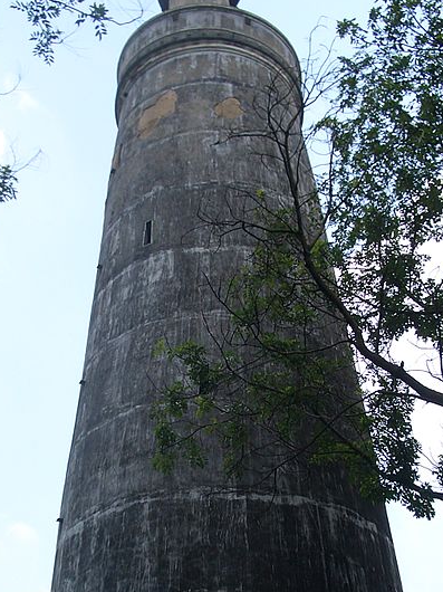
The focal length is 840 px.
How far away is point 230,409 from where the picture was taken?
13.7 m

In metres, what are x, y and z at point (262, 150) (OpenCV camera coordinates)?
(0.89, -3.14, 18.49)

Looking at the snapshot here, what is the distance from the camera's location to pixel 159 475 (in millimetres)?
13224

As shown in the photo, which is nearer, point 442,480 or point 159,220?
point 442,480

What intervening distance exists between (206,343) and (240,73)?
817 centimetres

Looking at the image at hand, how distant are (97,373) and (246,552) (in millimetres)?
4928

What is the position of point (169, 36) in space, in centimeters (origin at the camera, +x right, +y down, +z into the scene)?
(-128, -632, 2101)

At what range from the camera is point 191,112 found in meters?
19.0

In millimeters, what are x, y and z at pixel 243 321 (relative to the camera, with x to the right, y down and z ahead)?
(321, 364, 12131)

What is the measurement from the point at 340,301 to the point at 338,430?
3595 millimetres

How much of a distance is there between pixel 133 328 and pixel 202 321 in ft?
4.59

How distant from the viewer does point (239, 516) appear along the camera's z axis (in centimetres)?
1263

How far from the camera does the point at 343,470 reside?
1392cm

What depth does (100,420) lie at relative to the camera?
1470 cm

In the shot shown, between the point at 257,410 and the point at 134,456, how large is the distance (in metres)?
2.26

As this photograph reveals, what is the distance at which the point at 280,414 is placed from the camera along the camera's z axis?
13469 mm

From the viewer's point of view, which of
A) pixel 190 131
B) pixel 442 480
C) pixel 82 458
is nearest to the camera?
pixel 442 480

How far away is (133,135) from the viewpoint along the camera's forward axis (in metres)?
19.7

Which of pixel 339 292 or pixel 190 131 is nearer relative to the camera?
pixel 339 292

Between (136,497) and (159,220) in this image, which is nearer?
(136,497)

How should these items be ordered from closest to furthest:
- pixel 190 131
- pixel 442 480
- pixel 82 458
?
pixel 442 480 < pixel 82 458 < pixel 190 131

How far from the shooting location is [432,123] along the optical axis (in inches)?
471

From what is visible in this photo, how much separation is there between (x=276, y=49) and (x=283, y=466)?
40.0 ft
